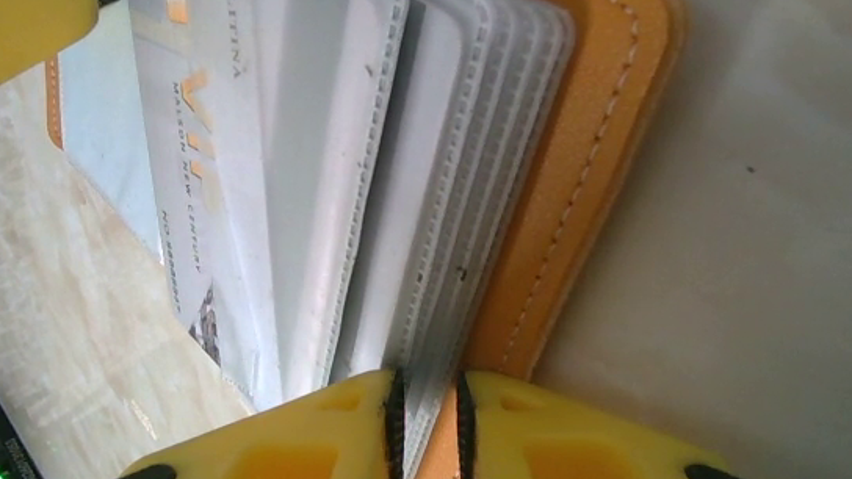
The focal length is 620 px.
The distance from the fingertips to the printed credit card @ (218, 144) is 5.4 centimeters.
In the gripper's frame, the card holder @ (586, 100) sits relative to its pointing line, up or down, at 5.0 centimeters up.
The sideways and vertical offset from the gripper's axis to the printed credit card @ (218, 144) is 3.6 centimeters left and 3.1 centimeters up.
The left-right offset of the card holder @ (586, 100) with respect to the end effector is 1.7 centimeters right.
